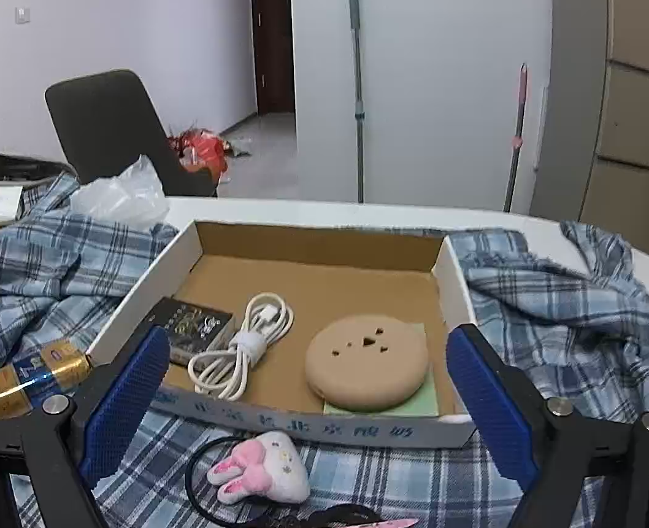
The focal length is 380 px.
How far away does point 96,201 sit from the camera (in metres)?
0.382

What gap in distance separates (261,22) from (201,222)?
408.8 cm

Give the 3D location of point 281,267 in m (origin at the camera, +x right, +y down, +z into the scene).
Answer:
(-0.040, 0.004, 0.351)

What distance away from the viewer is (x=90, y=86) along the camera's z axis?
0.770 metres

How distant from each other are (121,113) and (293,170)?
1888 mm

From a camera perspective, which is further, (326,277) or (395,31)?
(395,31)

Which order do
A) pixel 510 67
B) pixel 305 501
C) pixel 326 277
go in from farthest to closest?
pixel 510 67, pixel 326 277, pixel 305 501

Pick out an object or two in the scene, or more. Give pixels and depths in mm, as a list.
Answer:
- box (191,252): 343 mm

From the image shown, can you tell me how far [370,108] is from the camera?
1285mm

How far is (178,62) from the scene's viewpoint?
8.042ft

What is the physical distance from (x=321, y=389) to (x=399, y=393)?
0.046 metres

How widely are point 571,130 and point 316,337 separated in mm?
1100

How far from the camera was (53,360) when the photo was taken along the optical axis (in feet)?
0.674

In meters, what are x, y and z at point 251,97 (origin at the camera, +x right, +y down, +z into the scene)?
(-0.807, -1.837, 3.834)

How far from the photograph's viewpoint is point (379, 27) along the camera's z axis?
1.119 meters

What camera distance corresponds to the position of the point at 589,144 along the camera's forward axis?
0.795 meters

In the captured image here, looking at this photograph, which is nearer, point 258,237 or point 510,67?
point 258,237

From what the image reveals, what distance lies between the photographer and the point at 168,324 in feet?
0.839
